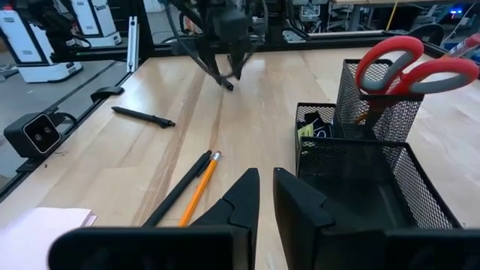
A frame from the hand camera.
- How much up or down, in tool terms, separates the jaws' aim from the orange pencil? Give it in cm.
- 9.4cm down
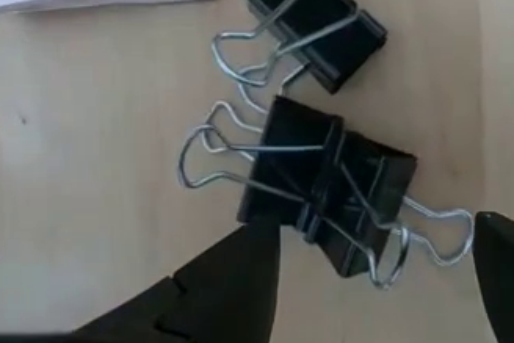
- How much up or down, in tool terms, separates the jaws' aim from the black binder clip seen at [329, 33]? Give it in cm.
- 3.8cm up
